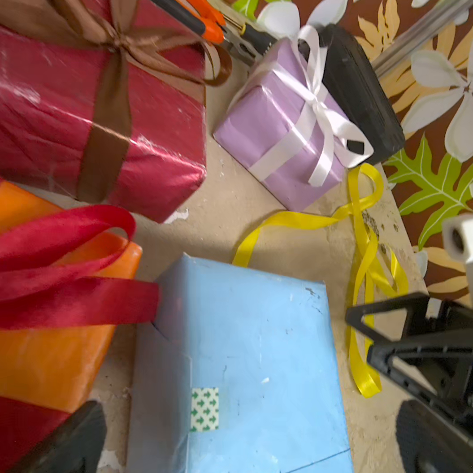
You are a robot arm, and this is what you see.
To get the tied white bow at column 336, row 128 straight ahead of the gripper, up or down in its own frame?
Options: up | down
up
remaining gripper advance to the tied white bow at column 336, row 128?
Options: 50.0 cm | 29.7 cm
29.7 cm
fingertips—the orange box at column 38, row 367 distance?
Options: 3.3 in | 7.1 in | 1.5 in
3.3 in
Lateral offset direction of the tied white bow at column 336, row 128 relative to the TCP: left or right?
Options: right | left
right
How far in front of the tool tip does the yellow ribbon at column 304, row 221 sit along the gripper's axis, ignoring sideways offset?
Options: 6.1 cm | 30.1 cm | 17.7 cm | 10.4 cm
30.1 cm
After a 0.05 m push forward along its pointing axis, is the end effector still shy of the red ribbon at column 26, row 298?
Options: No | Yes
No
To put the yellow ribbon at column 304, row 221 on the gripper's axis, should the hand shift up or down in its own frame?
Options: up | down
down
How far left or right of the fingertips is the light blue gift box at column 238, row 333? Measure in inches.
0.4 in to the left
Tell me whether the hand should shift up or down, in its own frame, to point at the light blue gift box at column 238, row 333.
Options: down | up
down
